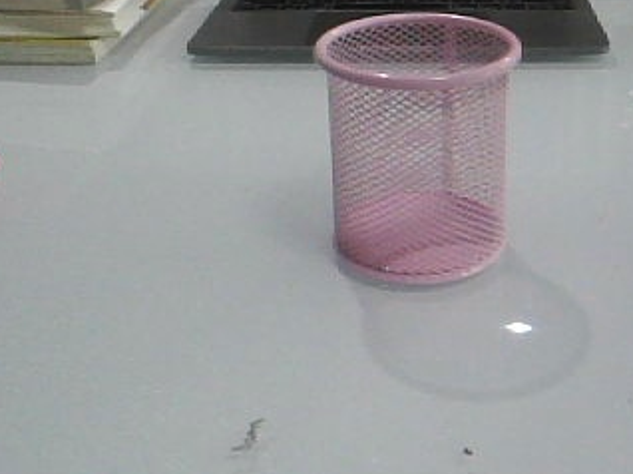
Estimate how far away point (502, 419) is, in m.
0.356
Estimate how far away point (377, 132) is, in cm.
40.4
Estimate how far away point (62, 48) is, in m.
0.694
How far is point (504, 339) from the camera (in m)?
0.400
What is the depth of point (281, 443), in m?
0.345
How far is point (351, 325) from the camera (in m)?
0.410
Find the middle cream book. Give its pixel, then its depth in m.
(108, 18), 0.697 m
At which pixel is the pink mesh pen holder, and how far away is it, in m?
(421, 100), 0.394 m
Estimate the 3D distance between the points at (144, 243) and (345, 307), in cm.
11.5
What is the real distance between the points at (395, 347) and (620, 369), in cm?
9.0
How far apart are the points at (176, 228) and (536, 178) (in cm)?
19.1
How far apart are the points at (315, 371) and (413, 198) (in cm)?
8.1
